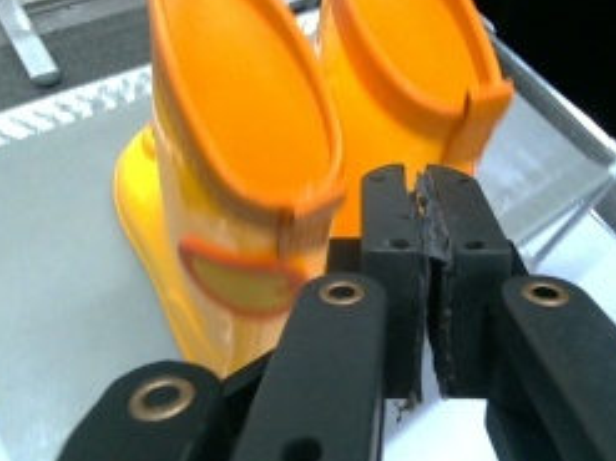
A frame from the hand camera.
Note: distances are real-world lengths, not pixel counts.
From the point at x=78, y=392 to the point at x=337, y=295 it is twenty-five centimetres.
The point at x=78, y=392 and the point at x=587, y=237 differ in depth, and the closer of them is the point at x=78, y=392.
Straight-line distance, the point at x=587, y=237 to the point at x=569, y=340: sixty centimetres.
The distance of the point at x=48, y=175 from the point at x=86, y=46 is about one hundred twenty-eight centimetres.
The point at x=337, y=295 has a depth from the camera of eight centimetres.
